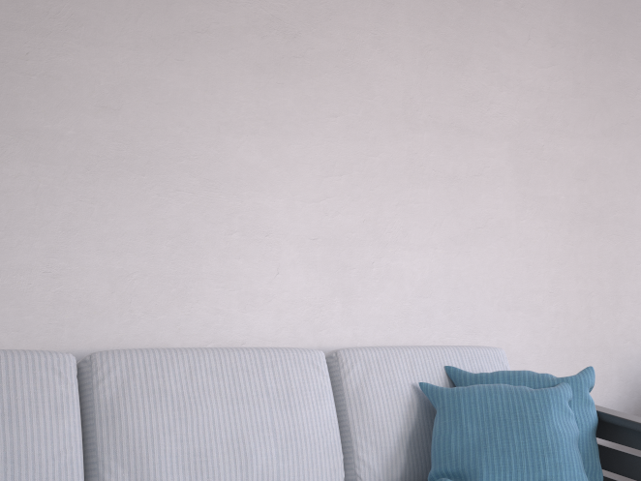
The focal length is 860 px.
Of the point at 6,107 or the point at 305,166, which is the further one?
the point at 305,166

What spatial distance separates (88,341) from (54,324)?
9 cm

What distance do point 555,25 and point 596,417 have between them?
145cm

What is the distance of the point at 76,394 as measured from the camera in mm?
1932

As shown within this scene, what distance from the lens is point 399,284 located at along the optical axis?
2.69m

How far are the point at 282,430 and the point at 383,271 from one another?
0.71 m

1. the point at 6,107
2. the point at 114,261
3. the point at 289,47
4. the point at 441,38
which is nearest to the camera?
the point at 6,107

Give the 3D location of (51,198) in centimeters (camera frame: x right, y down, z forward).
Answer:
(-65, -10, 212)

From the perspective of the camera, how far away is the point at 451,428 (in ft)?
7.39

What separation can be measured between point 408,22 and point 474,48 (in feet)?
0.94

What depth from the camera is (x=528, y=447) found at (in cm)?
217

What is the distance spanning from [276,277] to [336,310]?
228mm

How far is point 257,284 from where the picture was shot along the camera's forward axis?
7.93 ft

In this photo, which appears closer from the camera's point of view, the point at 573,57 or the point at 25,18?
the point at 25,18

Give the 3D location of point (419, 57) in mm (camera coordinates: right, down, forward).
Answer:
(316, -582, 2733)

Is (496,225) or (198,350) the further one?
(496,225)

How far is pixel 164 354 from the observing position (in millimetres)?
2068

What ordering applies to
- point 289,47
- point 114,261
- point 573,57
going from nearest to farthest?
point 114,261
point 289,47
point 573,57

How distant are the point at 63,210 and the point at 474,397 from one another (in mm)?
1172

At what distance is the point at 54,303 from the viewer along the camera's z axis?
212 cm

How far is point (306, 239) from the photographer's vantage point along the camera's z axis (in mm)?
2506

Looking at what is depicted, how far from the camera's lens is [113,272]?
2.20m

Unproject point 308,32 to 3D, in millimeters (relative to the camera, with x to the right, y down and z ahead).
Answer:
(-34, -606, 2514)
